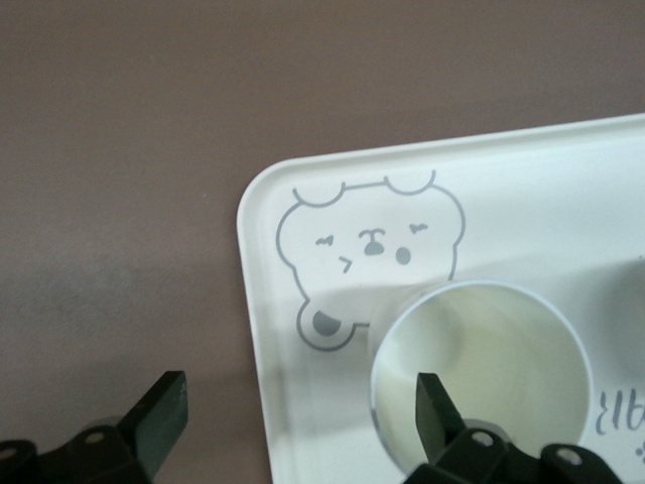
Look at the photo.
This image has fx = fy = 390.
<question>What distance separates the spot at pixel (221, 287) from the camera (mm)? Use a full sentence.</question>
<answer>The distance between the lens and the spot at pixel (221, 287) is 214 millimeters.</answer>
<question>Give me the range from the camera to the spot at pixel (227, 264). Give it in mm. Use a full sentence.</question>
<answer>From the look of it, the spot at pixel (227, 264) is 214 millimeters from the camera.</answer>
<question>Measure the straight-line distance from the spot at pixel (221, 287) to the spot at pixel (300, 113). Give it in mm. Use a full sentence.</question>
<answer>From the spot at pixel (221, 287) to the spot at pixel (300, 113) it is 105 millimeters.</answer>
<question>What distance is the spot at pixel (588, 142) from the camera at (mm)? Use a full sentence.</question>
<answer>Measured from the camera, the spot at pixel (588, 142) is 213 millimeters away.</answer>
